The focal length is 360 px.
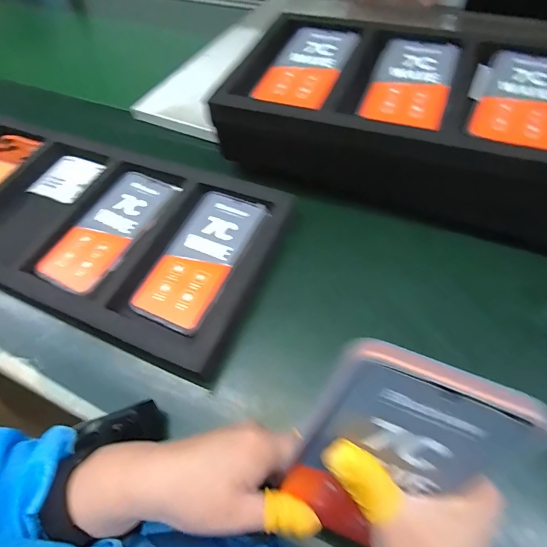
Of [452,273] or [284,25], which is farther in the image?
[284,25]

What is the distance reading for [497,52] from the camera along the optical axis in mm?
406

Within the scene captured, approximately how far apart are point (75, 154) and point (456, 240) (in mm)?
506

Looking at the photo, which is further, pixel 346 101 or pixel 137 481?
pixel 346 101

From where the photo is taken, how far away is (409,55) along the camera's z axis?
0.412 metres

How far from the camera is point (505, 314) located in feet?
1.187

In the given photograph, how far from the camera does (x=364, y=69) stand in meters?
0.404

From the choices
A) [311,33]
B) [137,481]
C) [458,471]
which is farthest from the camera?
[311,33]

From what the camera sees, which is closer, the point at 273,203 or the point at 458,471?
the point at 458,471

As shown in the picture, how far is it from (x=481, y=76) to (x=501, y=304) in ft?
0.802

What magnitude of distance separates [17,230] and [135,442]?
1.069ft

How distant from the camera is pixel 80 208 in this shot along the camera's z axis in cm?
43.7

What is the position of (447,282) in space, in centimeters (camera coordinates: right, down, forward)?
(18.7, 1.0, 39.1)

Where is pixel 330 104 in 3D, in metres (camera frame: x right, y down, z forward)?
(0.058, -0.171, 0.369)

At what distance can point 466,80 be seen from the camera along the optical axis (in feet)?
1.283

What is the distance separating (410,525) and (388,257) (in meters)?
0.284

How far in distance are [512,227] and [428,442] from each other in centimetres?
30.5

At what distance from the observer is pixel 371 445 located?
0.562ft

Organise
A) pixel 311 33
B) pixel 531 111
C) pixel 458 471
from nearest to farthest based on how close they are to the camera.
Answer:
pixel 458 471 < pixel 531 111 < pixel 311 33

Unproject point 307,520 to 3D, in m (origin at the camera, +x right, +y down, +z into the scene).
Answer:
(0.020, 0.148, 0.217)

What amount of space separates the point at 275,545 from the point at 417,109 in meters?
0.455

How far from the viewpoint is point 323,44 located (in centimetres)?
44.1

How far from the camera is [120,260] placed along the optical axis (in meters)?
0.395
